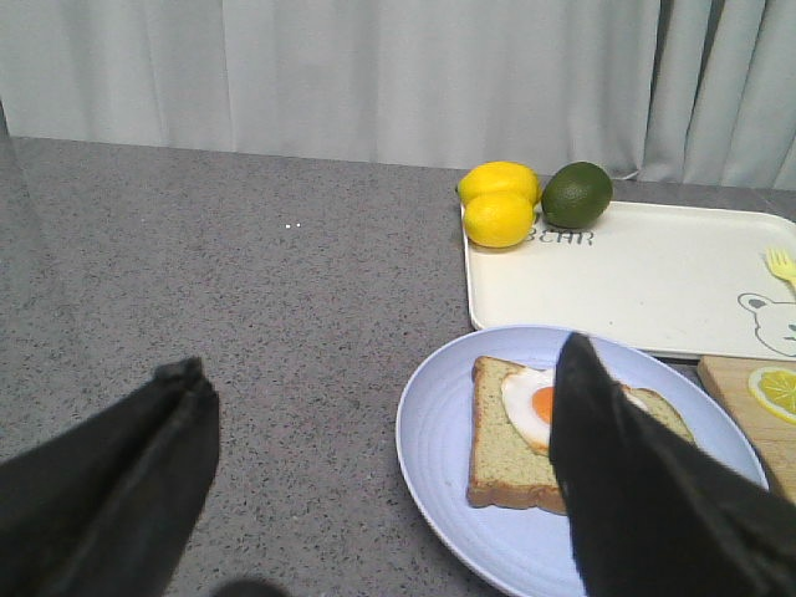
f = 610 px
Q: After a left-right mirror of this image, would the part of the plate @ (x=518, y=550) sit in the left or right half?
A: left
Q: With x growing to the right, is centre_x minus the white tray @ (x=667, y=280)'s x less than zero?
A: yes
